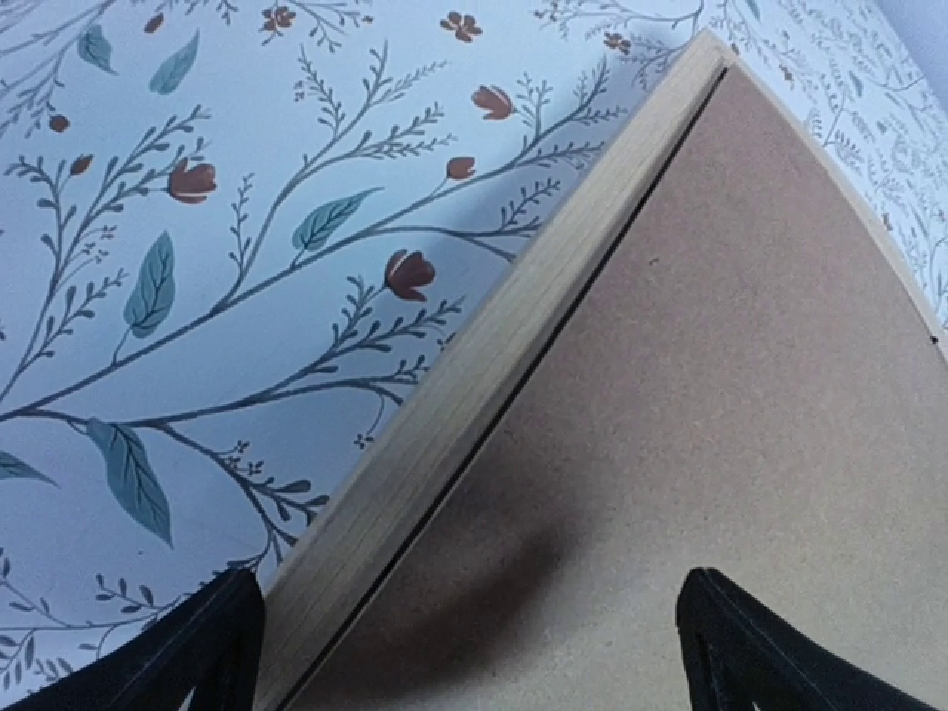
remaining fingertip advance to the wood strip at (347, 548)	0.014 m.
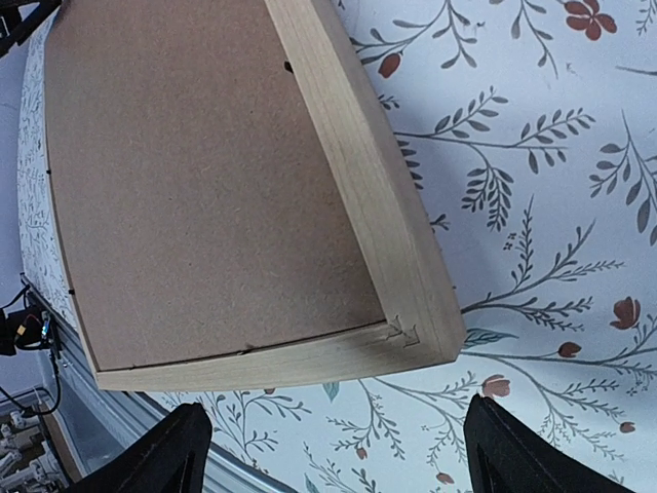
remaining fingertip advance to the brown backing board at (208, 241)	0.082 m.
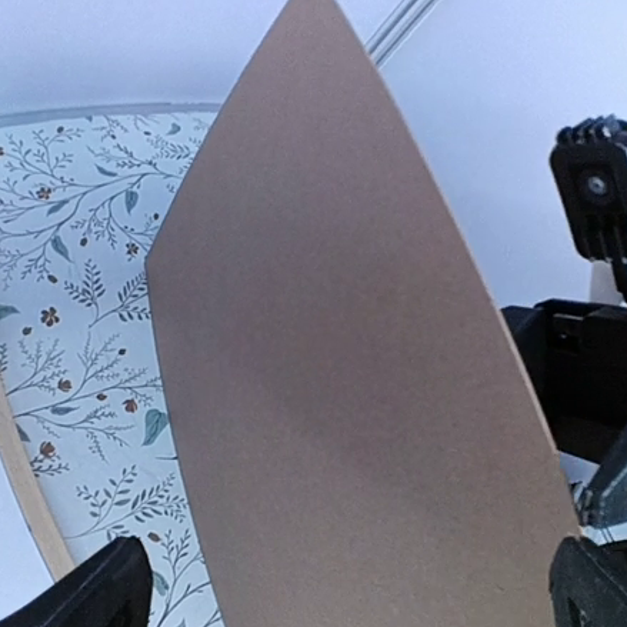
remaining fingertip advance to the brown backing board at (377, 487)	0.076 m.
